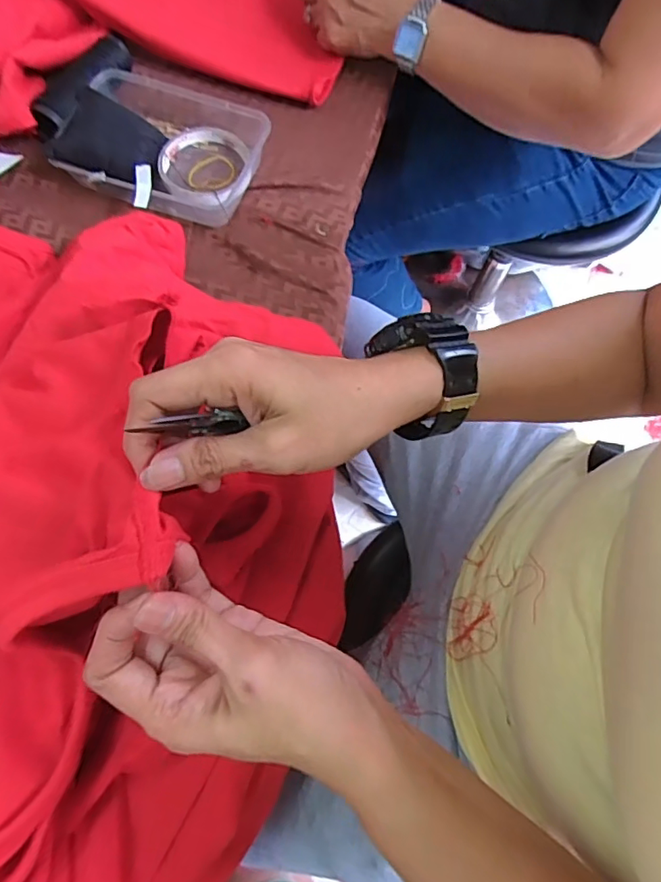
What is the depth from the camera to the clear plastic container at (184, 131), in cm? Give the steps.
Edge pixels: (90, 84), (268, 139)
Actual size across the line of sight ≈ 17.1 cm
Apparent size = √((268 − 90)² + (139 − 84)²) = 186 px
Focal length ≈ 530 px
Depth = focal length × actual size ÷ apparent size = 530 × 17.1 ÷ 186 = 48.7 cm
